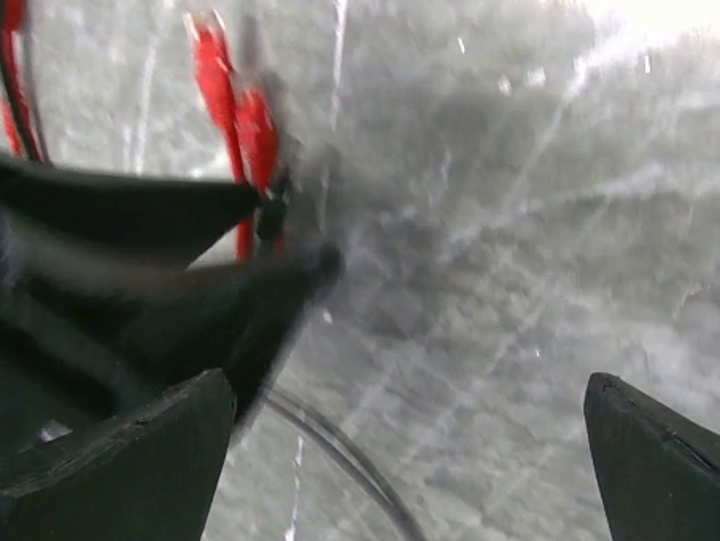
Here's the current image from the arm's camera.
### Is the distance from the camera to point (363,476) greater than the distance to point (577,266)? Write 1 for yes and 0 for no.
1

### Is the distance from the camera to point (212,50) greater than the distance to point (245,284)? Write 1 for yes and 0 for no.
1

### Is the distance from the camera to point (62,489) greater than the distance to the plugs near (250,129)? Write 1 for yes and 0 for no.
0

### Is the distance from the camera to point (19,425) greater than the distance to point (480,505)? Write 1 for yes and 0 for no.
0

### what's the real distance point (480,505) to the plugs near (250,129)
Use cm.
~16.7 centimetres

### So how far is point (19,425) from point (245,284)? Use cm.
I get 7.2 centimetres.

